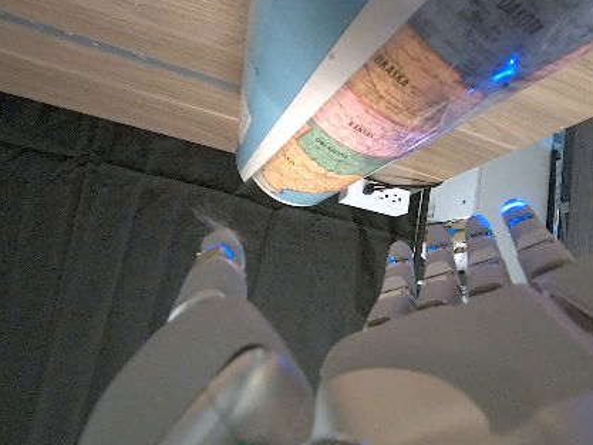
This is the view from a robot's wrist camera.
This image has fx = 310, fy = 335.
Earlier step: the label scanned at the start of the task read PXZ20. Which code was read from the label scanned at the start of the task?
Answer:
The label scanned at the start of the task read PXZ20.
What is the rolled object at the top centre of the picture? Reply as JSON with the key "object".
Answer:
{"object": "rolled-up map"}
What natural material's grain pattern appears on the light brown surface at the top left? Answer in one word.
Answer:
Wood
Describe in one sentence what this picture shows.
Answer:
A metallic robot hand with blue reflections on its fingertips reaches toward a rolled-up map on a wood-grain surface, with black fabric and a white power outlet nearby.
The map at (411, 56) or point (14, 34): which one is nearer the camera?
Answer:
The map at (411, 56) is closer to the camera.
